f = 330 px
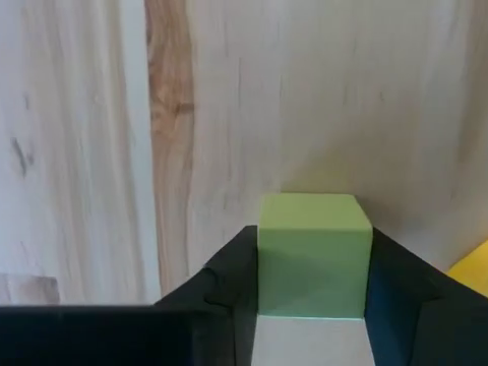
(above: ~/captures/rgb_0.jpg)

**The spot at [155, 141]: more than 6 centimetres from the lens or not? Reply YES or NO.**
YES

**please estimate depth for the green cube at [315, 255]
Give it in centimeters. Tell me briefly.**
Close to 8.6 centimetres.

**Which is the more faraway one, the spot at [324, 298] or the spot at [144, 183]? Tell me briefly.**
the spot at [144, 183]

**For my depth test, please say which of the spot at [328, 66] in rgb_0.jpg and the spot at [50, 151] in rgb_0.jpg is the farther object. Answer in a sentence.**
The more distant is the spot at [50, 151] in rgb_0.jpg.

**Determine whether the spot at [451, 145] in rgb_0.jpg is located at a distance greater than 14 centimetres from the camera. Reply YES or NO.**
NO

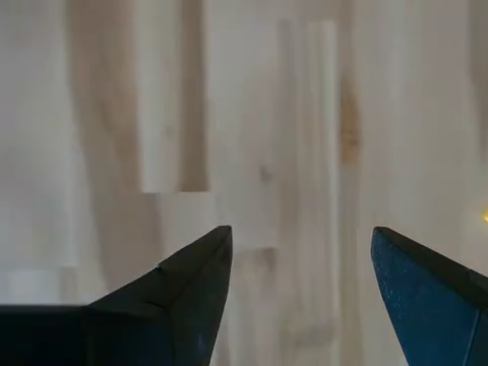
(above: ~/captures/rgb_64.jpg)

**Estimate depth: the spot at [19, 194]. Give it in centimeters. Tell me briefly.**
Approximately 22.3 centimetres.

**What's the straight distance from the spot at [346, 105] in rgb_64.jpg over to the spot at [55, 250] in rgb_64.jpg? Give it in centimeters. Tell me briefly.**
About 21.3 centimetres apart.

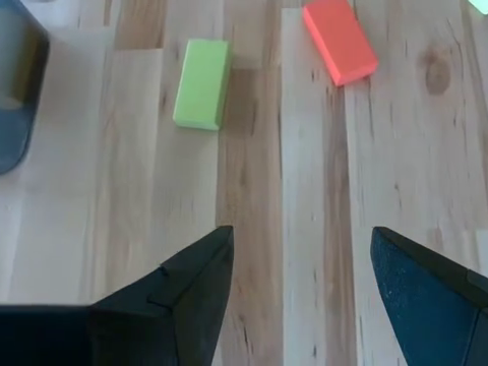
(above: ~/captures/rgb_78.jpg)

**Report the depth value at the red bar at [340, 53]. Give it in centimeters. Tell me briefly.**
Depth: 21.5 centimetres.

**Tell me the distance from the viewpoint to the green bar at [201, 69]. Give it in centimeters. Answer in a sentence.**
That's 22.7 centimetres.

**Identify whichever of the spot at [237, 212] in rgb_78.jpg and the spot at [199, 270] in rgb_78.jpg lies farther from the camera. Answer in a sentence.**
The spot at [237, 212] in rgb_78.jpg sits farther back.

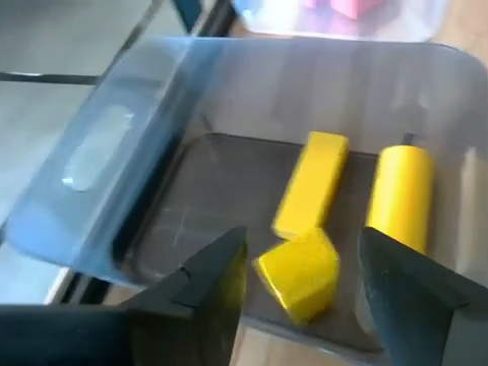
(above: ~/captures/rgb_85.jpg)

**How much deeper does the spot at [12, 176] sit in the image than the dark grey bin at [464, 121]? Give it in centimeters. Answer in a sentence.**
That's about 157.8 centimetres.

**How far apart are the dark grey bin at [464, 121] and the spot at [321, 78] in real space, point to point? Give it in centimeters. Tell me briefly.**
Straight line: 7.5 centimetres.

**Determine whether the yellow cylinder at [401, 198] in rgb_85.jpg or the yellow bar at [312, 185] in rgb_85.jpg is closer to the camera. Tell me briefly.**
The yellow cylinder, it seems.

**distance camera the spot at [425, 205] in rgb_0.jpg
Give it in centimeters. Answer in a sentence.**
I'd estimate 10.6 centimetres.

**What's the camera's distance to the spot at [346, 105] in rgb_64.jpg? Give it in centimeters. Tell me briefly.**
Roughly 21.6 centimetres.

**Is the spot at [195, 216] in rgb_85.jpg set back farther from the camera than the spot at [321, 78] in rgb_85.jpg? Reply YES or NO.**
YES

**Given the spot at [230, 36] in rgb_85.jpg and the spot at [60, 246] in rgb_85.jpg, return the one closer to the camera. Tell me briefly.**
The spot at [60, 246] in rgb_85.jpg, it seems.

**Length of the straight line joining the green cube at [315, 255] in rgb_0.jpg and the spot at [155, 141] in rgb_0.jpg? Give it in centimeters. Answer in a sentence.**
The distance is about 6.7 centimetres.

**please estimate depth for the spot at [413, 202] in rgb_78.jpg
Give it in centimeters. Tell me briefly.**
About 20.0 centimetres.

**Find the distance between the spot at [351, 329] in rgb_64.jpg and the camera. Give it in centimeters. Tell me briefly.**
Around 22.3 centimetres.

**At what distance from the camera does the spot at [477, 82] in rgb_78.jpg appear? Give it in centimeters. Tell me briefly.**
21.0 centimetres or so.

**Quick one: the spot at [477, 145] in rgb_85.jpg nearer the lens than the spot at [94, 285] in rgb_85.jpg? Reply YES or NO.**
YES

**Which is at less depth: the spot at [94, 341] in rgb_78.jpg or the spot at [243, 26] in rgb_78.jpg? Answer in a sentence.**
The spot at [94, 341] in rgb_78.jpg is closer.

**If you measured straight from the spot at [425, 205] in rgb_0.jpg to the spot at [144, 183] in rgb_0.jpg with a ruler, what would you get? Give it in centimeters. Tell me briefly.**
Close to 9.9 centimetres.

